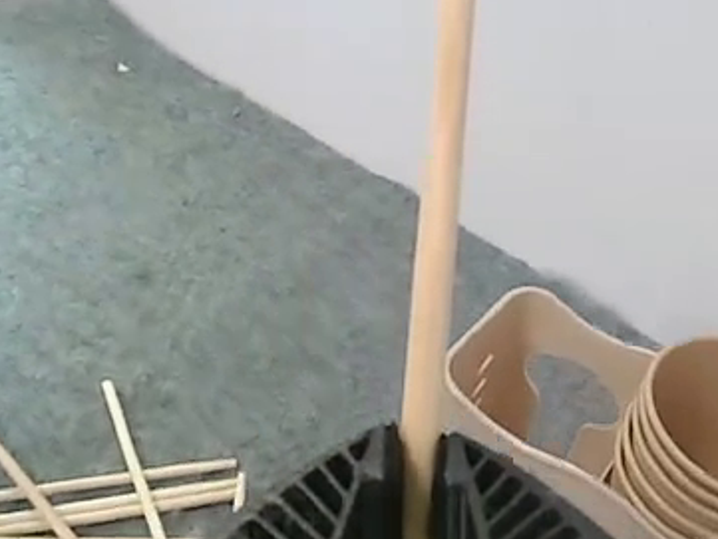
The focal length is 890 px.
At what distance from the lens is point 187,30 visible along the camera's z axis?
764 mm

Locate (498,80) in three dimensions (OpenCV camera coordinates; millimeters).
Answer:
(92, -126, 592)

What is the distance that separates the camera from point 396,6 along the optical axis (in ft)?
2.02

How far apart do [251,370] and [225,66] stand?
1.059 ft

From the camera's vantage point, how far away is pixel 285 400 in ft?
1.70

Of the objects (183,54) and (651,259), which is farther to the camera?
(183,54)

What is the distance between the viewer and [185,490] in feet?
1.54

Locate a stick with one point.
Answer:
(442, 162)

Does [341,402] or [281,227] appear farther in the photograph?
[281,227]

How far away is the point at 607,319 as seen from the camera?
2.009 ft

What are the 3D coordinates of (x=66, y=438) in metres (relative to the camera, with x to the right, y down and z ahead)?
(-0.149, 0.088, 0.490)

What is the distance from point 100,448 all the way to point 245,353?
9.5 centimetres

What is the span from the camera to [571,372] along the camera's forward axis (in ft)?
1.81

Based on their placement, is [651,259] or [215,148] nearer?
[651,259]

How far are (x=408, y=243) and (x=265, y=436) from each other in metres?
0.19

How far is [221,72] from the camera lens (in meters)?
0.76

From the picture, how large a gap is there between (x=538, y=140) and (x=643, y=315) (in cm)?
14.4

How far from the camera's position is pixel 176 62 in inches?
29.88
